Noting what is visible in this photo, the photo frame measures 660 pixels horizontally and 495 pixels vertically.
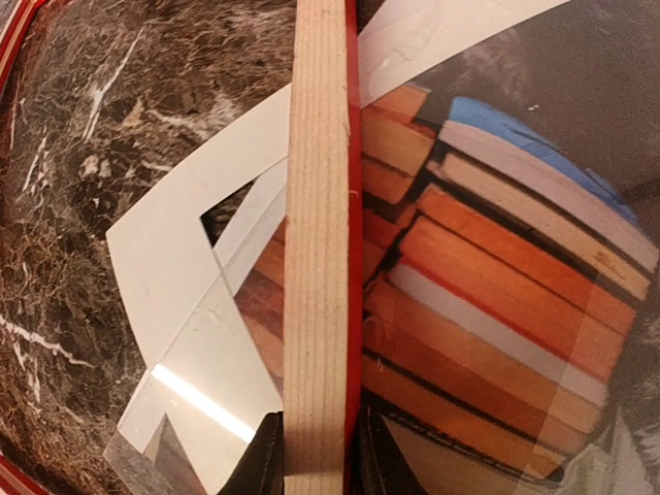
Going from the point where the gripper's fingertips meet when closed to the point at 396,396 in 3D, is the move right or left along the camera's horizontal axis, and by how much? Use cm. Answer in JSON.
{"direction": "right", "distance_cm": 2.2}

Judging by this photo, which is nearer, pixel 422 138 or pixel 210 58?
pixel 422 138

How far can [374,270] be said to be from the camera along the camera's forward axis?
0.330ft

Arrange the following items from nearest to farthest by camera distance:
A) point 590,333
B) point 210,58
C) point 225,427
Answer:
point 590,333
point 225,427
point 210,58

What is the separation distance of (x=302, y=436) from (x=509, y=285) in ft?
0.225

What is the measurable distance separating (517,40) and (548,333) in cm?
9.6

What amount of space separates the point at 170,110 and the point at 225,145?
39mm

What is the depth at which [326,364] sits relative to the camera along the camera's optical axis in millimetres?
80

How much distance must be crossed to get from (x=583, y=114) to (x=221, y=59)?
0.139 meters

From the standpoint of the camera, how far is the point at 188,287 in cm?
12.0

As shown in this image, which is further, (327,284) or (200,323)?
(200,323)

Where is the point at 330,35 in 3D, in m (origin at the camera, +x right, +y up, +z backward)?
(0.003, 0.065, -0.095)

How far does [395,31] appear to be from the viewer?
4.21 inches

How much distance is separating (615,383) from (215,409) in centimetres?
13.3

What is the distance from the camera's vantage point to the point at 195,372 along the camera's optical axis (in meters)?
0.116

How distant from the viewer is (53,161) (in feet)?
0.530

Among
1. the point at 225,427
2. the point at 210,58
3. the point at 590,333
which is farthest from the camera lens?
the point at 210,58

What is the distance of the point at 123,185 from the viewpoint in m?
0.139

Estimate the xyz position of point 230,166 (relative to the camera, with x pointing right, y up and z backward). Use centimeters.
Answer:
(-3.2, 2.9, -12.1)

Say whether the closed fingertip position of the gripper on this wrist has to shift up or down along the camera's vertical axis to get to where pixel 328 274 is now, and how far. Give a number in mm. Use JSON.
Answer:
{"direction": "up", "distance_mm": 45}

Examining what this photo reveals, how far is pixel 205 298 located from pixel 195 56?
0.107m

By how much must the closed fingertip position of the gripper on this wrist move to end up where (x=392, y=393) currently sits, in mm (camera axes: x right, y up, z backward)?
(20, 10, -1)

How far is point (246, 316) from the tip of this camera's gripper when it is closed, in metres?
0.042

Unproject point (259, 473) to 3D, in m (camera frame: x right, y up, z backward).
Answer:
(-0.013, -0.047, -0.062)

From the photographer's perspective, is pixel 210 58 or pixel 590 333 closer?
pixel 590 333

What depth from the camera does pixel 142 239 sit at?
130 millimetres

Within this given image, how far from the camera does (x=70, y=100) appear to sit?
6.47 inches
